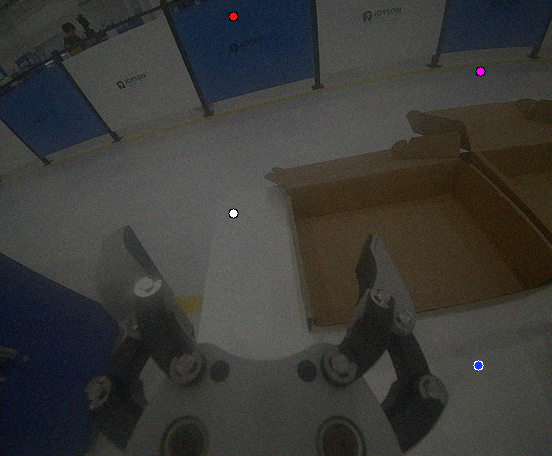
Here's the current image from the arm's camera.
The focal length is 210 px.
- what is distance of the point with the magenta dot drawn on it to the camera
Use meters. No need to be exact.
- Its depth is about 2.2 m.
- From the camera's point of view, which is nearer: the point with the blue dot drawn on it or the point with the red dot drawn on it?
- The point with the blue dot drawn on it, I think.
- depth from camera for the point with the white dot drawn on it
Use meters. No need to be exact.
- 0.5 m, roughly.
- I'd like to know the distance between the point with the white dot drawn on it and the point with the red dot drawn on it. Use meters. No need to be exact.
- Best guess: 2.8 m.
